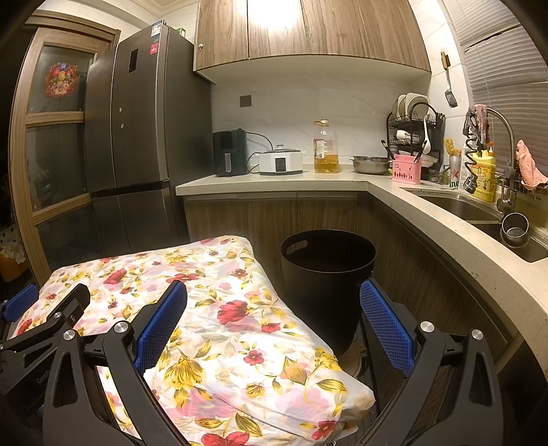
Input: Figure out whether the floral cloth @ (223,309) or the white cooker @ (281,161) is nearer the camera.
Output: The floral cloth
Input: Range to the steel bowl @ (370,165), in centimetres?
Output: Approx. 120.5 cm
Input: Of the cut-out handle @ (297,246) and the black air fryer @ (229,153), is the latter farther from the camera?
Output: Yes
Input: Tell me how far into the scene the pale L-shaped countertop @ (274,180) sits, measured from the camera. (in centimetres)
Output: Approx. 99.1 cm
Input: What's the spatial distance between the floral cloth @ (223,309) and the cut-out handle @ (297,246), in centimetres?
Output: Approx. 27.5 cm
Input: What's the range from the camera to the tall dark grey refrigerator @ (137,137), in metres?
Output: Approx. 0.874 m
